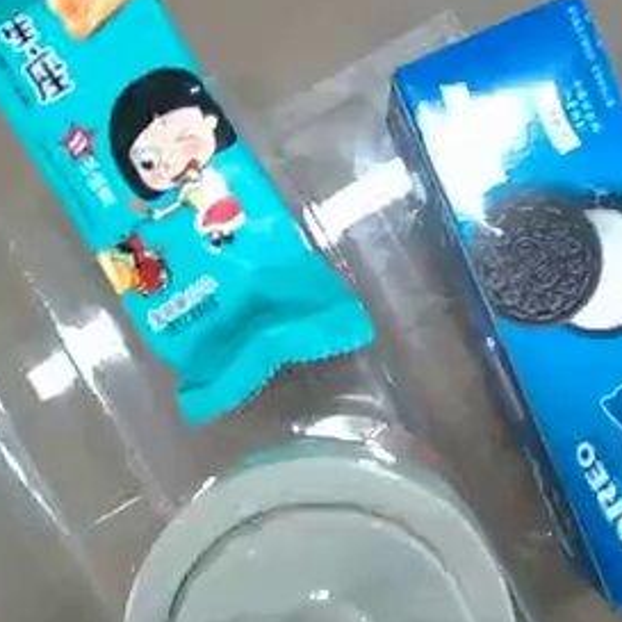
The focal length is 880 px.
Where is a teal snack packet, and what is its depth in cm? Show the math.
Location: (69, 42)
Endpoints: (72, 222), (234, 127)
Span in the image = sqrt((234 - 72)^2 + (222 - 127)^2) = 188 px
Real span: about 4.6 cm
Distance = focal length * real span / span in the image = 880 * 4.6 / 188 = 21.5 cm
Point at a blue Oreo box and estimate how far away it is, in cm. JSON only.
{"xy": [516, 128], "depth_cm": 25.5}
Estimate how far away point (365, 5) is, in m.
0.332
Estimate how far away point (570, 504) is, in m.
0.263
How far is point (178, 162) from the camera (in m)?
0.213
